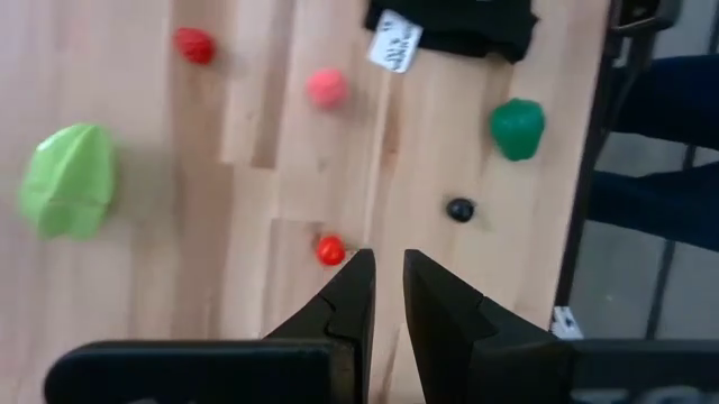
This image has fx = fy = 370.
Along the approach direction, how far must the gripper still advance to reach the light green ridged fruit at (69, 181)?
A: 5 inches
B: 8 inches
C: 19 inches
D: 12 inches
A
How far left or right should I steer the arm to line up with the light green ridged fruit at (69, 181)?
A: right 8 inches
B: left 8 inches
B
